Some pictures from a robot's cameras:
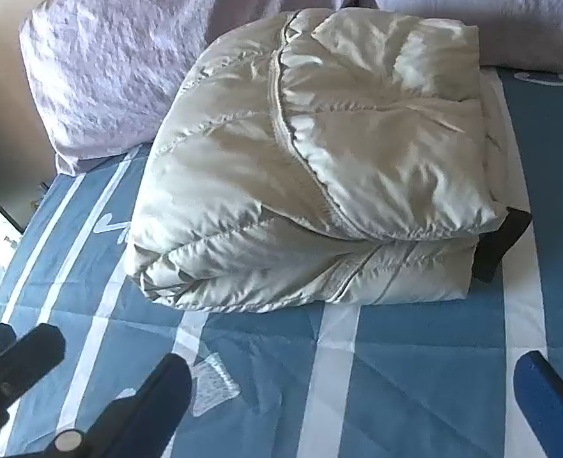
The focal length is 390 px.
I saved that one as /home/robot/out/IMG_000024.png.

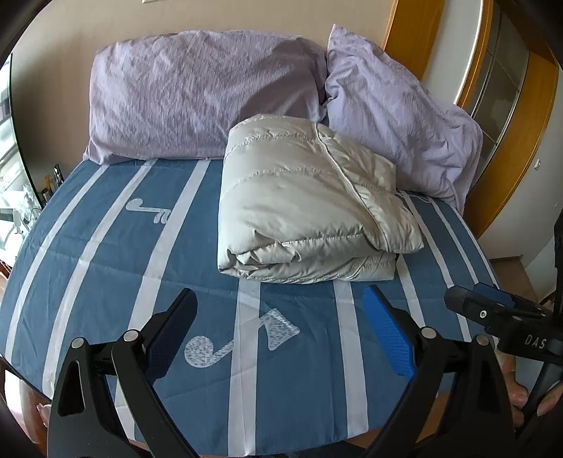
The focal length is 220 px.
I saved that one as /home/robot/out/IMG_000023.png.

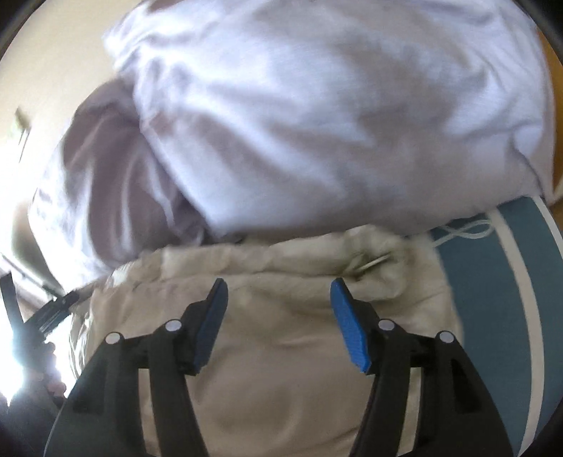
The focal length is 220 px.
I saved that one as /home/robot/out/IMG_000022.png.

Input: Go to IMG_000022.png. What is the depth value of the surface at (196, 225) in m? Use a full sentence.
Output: The surface at (196, 225) lies at roughly 0.292 m from the camera.
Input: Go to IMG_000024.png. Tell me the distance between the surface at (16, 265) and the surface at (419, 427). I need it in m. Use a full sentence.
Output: As the crow flies, the surface at (16, 265) to the surface at (419, 427) is 0.675 m.
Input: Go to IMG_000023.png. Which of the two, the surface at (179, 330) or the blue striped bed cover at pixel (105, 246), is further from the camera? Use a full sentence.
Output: For the surface at (179, 330) versus the blue striped bed cover at pixel (105, 246), the deeper object is the blue striped bed cover at pixel (105, 246).
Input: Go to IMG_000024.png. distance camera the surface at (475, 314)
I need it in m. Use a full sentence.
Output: The camera sees the surface at (475, 314) at a depth of 0.241 m.
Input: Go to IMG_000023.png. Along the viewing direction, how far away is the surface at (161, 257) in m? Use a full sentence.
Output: In camera coordinates, the surface at (161, 257) has a depth of 0.276 m.
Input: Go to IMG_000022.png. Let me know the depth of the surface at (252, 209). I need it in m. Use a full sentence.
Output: The camera sees the surface at (252, 209) at a depth of 0.208 m.
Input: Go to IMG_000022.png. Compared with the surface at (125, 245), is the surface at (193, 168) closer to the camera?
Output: yes
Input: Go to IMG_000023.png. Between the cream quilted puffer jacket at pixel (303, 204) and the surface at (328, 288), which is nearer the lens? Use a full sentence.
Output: The surface at (328, 288) and the cream quilted puffer jacket at pixel (303, 204) differ in depth, and the closer of them is the cream quilted puffer jacket at pixel (303, 204).
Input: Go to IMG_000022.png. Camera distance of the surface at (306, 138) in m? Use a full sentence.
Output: The camera sees the surface at (306, 138) at a depth of 0.159 m.
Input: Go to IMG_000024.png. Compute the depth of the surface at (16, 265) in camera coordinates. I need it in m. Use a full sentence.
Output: Seen from the camera, the surface at (16, 265) lies at a depth of 0.584 m.
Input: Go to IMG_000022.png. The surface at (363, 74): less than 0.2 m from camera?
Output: yes
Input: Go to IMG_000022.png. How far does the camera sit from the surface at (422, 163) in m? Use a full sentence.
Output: Along the camera's viewing axis, the surface at (422, 163) is 0.175 m out.
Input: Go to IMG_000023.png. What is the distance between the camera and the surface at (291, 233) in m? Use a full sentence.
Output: The depth of the surface at (291, 233) is 0.223 m.
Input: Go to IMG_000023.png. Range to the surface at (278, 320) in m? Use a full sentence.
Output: The depth at the surface at (278, 320) is 0.255 m.
